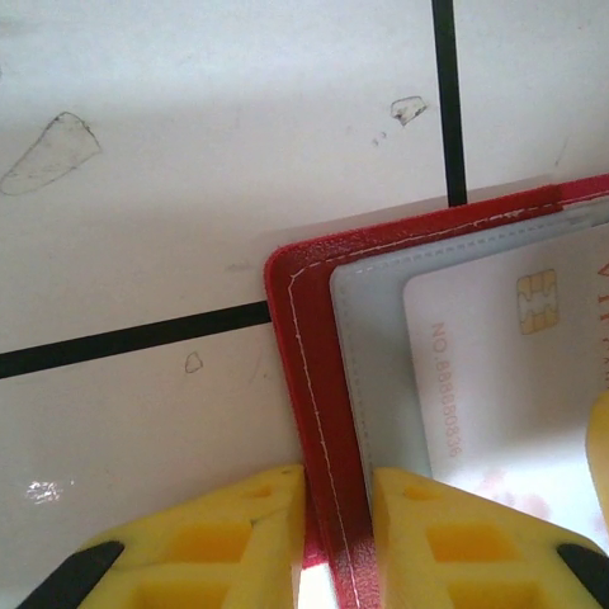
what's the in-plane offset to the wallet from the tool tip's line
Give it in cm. 0.3 to the left, 3.8 up
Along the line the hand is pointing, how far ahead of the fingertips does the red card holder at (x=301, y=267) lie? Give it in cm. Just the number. 1.0
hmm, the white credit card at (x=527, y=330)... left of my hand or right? right
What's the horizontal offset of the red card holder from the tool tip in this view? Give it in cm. 0.6 to the left
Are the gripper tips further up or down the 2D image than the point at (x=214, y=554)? up
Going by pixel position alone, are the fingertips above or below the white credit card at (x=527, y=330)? below
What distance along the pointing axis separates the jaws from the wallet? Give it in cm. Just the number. 0.9
